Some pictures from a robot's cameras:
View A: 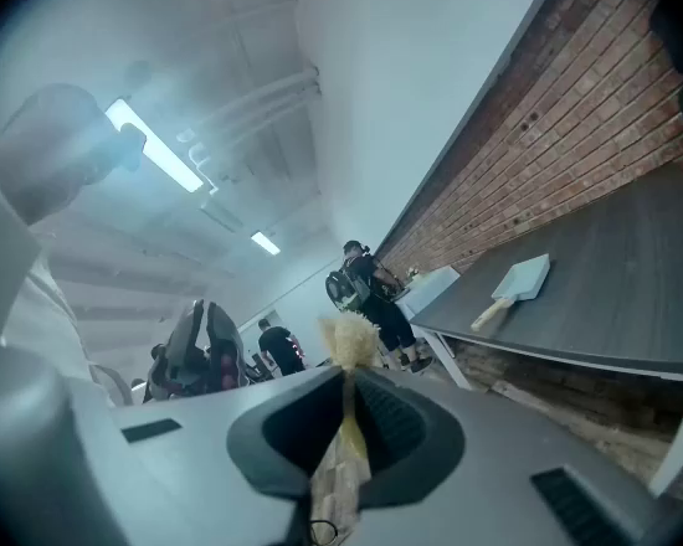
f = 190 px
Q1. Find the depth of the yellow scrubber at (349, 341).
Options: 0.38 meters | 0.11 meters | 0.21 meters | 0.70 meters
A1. 0.11 meters

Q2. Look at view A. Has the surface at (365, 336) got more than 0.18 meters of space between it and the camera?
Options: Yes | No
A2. No

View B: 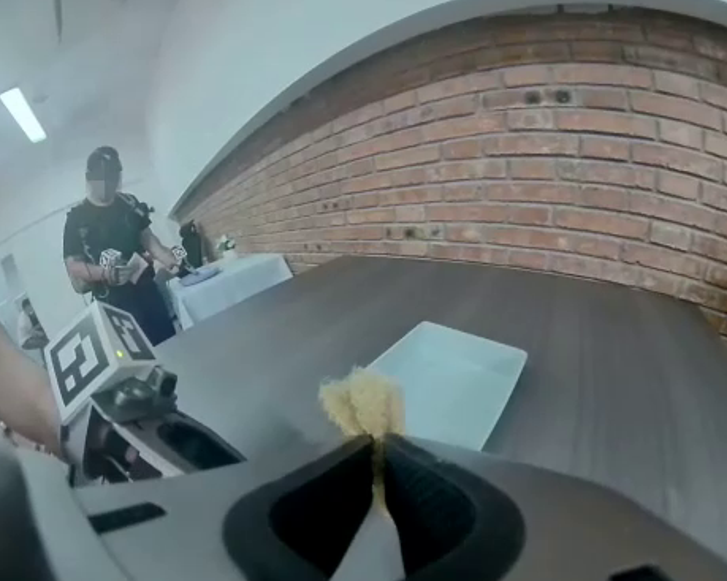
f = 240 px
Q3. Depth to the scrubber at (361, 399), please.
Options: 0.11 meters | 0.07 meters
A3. 0.11 meters

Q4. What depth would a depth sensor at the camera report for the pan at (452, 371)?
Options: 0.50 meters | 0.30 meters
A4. 0.30 meters

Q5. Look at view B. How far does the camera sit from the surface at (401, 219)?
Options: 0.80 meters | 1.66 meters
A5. 0.80 meters

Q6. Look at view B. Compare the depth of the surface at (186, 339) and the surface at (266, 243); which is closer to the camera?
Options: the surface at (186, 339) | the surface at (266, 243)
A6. the surface at (186, 339)

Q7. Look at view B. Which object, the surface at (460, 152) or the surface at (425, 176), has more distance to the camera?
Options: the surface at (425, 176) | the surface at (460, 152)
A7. the surface at (425, 176)

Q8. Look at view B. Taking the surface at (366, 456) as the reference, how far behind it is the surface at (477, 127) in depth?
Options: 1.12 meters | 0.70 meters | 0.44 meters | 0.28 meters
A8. 0.44 meters

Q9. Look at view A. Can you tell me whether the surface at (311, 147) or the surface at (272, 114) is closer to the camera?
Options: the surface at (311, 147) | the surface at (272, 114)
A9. the surface at (272, 114)

